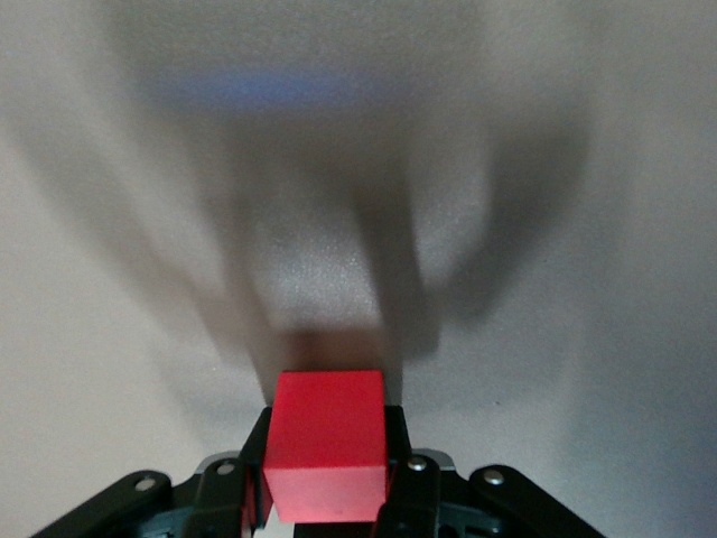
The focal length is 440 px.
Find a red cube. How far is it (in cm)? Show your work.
Position in the image: (325, 460)
Edge pixels: (266, 448), (386, 445)
Apparent size = sqrt((386 - 266)^2 + (448 - 445)^2) = 120 px
Physical size ≈ 3.5 cm
Depth = focal length * physical size / apparent size = 440 * 3.5 / 120 = 12.8 cm
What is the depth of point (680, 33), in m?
0.10
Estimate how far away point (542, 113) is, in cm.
10.5
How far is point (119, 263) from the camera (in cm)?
12.6
